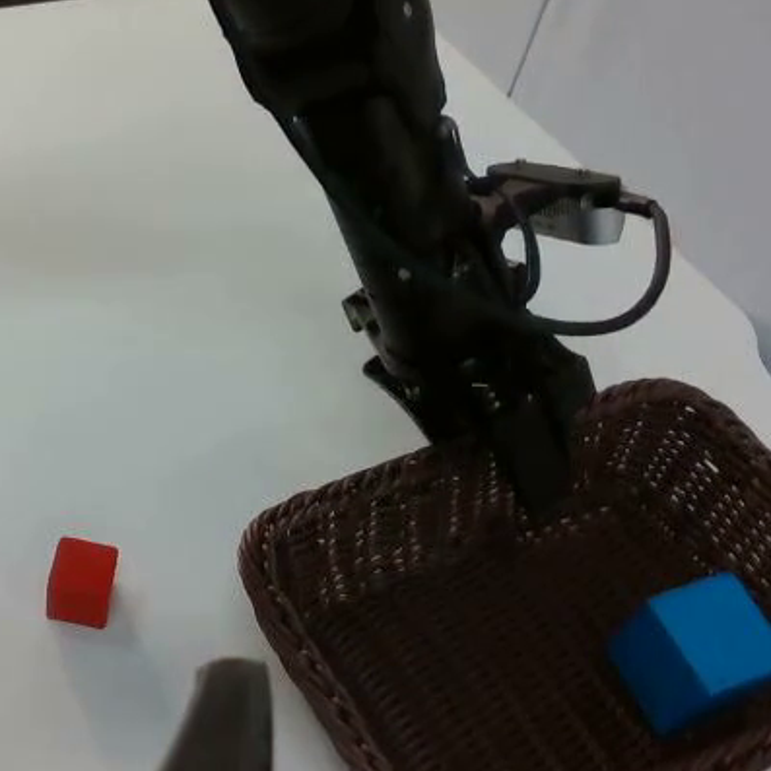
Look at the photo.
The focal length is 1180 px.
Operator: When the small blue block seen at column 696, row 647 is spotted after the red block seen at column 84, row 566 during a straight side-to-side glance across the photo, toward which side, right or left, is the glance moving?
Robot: right
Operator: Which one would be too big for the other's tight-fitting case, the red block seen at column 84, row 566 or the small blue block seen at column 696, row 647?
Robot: the small blue block
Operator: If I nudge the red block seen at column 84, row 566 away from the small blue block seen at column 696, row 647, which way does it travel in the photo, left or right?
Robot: left
